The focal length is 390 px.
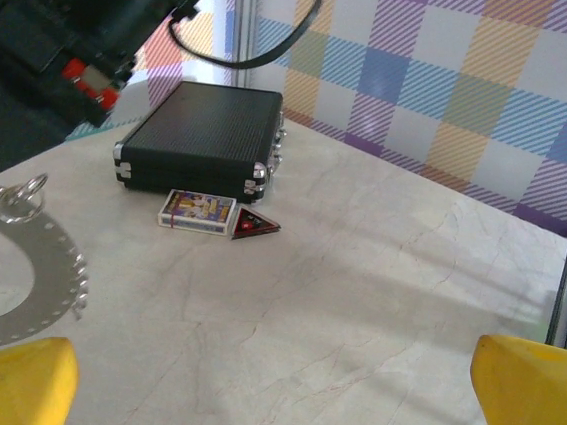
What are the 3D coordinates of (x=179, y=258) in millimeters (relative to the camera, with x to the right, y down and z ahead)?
(-121, 53, 453)

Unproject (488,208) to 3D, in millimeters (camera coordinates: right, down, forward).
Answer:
(328, -6, 635)

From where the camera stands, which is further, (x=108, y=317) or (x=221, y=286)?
(x=221, y=286)

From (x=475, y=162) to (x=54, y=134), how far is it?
70.8 cm

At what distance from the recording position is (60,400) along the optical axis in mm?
87

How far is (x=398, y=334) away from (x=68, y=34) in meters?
0.39

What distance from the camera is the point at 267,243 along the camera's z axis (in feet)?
1.62

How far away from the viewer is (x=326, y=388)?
349 millimetres

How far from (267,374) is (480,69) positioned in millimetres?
588

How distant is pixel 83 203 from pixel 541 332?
0.57 m

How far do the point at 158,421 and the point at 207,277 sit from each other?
160mm

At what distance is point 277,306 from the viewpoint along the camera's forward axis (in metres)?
0.42

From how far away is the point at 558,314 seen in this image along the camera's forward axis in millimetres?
461

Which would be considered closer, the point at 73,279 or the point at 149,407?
the point at 73,279

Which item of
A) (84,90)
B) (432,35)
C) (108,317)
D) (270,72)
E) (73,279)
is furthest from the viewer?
(270,72)

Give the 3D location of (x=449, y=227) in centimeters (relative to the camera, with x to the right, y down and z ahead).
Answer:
(24.1, 2.2, 57.8)

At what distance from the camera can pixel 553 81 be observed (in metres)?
0.60

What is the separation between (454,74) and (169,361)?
0.63 metres

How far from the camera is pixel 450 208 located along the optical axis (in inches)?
24.41

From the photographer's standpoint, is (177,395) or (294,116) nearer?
(177,395)

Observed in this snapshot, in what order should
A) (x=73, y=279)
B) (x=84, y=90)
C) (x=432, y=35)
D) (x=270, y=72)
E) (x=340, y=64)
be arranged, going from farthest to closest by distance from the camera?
1. (x=270, y=72)
2. (x=340, y=64)
3. (x=432, y=35)
4. (x=73, y=279)
5. (x=84, y=90)

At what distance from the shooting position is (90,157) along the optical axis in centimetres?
60.6

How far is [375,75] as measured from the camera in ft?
2.49
